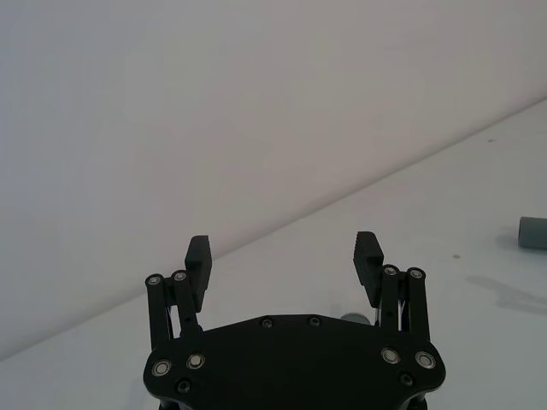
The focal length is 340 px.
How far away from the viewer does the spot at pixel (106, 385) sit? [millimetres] 290 millimetres
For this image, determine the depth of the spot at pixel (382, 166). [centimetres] 49.1 centimetres
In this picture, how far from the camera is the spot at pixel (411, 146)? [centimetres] 50.3 centimetres
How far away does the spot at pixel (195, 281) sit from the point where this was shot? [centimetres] 14.9 centimetres
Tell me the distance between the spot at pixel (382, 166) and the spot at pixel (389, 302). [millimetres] 388 millimetres
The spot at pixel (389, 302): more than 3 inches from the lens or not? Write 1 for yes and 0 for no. 1
